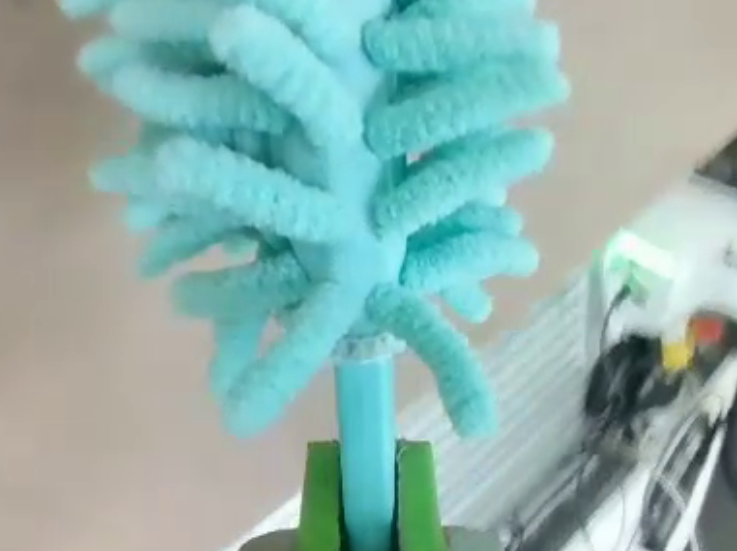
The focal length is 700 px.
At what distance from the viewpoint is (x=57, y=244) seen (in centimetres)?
23.1

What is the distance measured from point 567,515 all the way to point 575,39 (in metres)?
0.70

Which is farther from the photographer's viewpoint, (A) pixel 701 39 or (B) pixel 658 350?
(B) pixel 658 350

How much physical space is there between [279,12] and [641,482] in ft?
3.23

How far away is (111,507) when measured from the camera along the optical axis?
11.21 inches

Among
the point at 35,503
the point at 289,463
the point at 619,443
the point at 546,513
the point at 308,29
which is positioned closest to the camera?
the point at 308,29

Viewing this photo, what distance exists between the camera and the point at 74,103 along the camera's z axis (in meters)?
0.22

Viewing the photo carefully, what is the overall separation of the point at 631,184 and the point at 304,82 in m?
0.46

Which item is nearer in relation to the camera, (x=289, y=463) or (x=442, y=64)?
(x=442, y=64)

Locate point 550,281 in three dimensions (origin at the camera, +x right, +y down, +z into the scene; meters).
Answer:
(0.123, 0.003, 0.464)

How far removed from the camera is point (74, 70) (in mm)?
213

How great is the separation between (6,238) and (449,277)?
0.17 metres

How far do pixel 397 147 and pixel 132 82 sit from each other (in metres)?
0.04

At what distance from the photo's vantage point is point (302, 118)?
0.09 meters

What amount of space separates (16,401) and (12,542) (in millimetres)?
68

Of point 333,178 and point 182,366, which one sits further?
point 182,366

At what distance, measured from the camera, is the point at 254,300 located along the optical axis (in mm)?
104

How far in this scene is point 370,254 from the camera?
0.10m

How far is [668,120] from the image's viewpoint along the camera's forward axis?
0.51 m

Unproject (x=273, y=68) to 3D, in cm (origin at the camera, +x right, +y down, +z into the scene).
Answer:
(-1.2, -2.6, 8.5)

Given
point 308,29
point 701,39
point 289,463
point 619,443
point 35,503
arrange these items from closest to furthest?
point 308,29, point 35,503, point 289,463, point 701,39, point 619,443

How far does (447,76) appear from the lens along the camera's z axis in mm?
99

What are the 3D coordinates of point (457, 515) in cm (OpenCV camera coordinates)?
(10.5, 28.4, 79.6)
